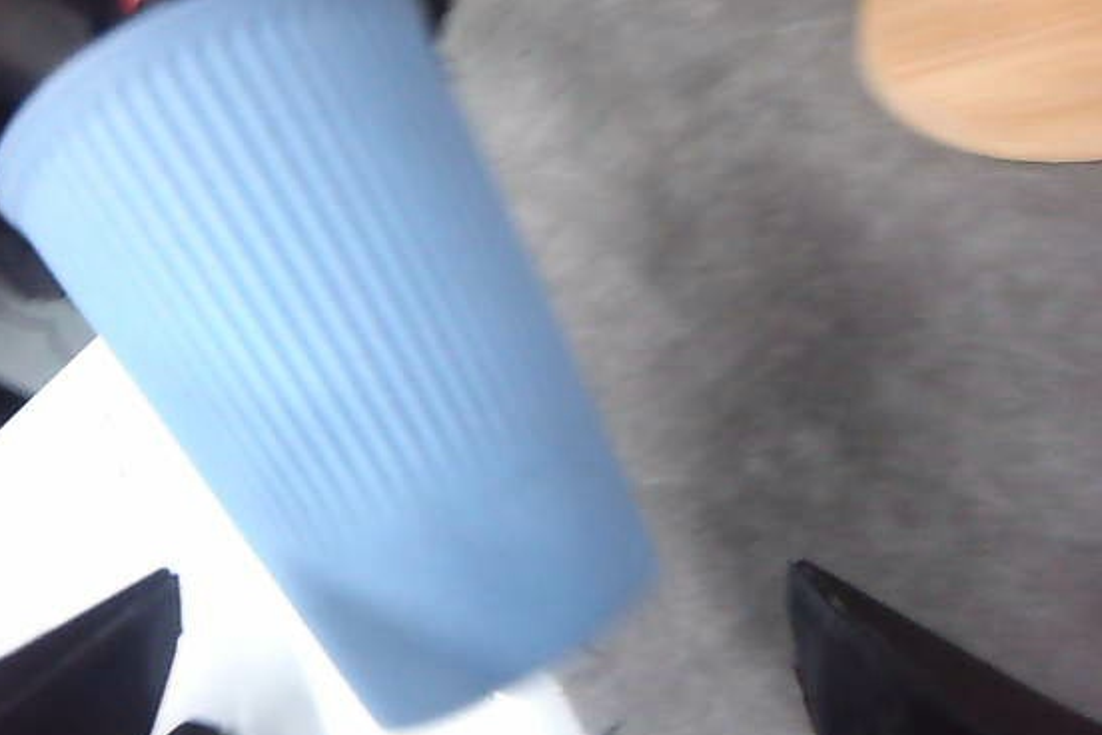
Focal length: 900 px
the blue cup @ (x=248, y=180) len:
93 mm.
